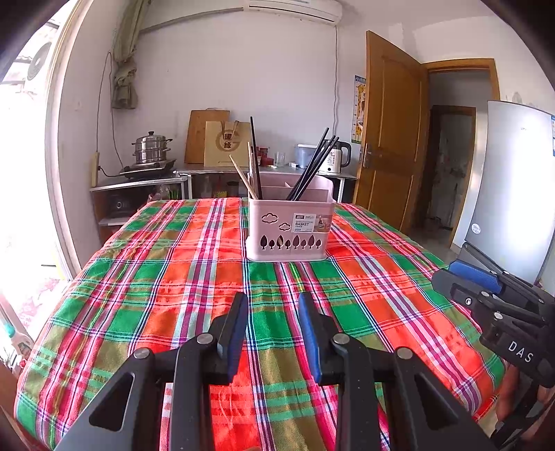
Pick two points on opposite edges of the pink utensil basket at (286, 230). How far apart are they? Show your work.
Physical size: about 14.1 cm
Edges: (248, 216), (331, 221)
Size in pixels = sqrt((331 - 248)^2 + (221 - 216)^2) = 83 px
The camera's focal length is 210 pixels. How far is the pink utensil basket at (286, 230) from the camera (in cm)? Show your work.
Depth = focal length * physical size / size in pixels = 210 * 14.1 / 83 = 35.7 cm
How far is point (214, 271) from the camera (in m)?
0.33
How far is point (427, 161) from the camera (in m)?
2.44
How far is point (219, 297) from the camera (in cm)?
28.0
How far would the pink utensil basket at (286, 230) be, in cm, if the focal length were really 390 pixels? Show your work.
Depth = focal length * physical size / size in pixels = 390 * 14.1 / 83 = 66.3 cm
